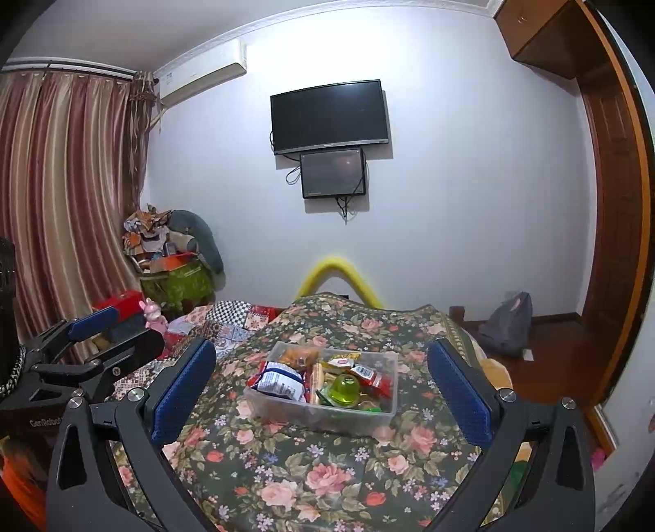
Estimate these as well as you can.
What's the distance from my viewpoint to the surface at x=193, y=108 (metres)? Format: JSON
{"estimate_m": 1.56}

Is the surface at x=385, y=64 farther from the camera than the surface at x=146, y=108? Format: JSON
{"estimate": false}

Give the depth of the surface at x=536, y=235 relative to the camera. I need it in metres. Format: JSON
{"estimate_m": 1.25}

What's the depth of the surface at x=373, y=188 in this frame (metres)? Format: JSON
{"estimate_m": 1.47}

